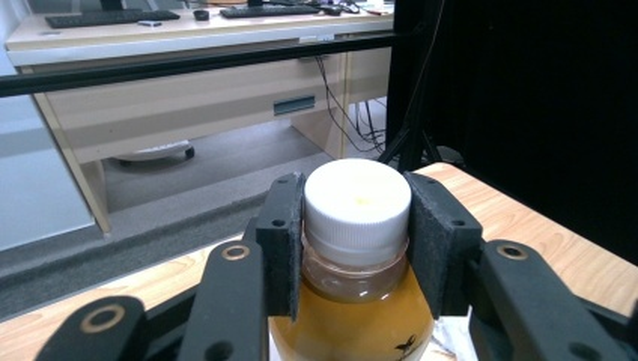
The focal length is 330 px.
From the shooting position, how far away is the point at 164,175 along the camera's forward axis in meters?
1.713

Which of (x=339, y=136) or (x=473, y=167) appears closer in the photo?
(x=473, y=167)

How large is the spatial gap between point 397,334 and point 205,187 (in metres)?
1.661

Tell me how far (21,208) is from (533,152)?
192.3 centimetres

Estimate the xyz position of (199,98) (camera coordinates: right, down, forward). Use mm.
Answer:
(-481, -330, 1304)

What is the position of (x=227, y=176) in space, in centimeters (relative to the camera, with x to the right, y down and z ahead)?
(-47.9, -2.2, 171.1)

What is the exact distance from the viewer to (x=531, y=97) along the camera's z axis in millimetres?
1251

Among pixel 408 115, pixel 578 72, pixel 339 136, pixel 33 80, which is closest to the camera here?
pixel 33 80

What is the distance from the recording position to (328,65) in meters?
1.528

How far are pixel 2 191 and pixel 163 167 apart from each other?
0.731 m

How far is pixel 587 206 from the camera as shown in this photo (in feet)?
3.869

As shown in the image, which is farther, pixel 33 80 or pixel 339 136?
pixel 339 136

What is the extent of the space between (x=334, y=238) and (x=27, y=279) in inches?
60.85

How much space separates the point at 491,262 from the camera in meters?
0.061

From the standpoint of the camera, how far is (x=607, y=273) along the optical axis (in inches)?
16.80

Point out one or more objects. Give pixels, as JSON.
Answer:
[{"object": "white ribbed cap", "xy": [357, 199]}]

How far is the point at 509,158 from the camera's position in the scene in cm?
140.4

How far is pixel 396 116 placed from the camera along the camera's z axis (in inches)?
60.27
